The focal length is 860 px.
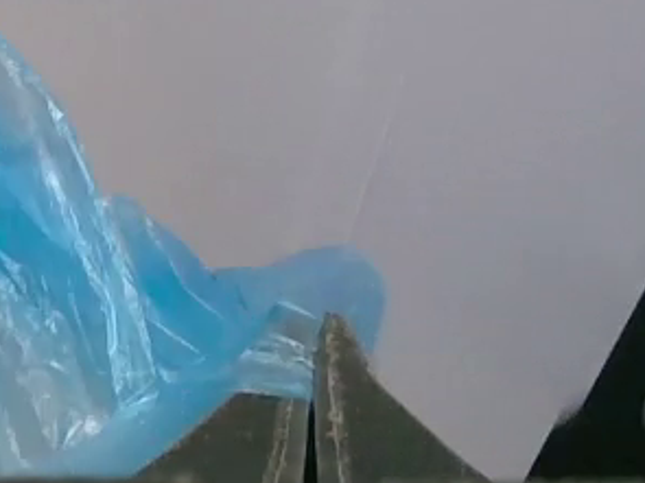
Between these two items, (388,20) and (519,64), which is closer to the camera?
(519,64)

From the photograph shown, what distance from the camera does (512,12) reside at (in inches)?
17.98

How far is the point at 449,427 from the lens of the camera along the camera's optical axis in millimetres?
522

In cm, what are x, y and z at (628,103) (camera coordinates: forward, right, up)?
(42.8, 15.3, 6.9)

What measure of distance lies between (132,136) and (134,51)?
0.063m

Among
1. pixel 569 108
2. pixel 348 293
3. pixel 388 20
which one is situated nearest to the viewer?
pixel 569 108

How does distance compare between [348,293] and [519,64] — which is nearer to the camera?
[519,64]

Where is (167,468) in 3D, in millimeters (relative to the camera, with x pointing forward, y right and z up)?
(83, -15, -22)

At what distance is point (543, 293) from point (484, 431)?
9.4cm

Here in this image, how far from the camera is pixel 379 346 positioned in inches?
21.38

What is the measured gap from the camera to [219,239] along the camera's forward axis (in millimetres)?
610

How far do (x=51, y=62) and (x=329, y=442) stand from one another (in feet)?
2.158

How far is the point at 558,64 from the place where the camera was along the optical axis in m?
0.446

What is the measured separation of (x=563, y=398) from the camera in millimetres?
474

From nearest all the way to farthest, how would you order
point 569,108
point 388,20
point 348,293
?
point 569,108, point 388,20, point 348,293

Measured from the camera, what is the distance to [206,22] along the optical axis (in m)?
0.585

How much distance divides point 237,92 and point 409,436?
50.5 centimetres

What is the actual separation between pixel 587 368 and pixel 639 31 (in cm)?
17.7

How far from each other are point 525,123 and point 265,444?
39.9cm

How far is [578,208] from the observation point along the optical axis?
45.2 cm

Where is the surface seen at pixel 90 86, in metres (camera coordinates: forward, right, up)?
(0.665, -0.180, 0.121)

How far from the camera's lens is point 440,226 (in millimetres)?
503
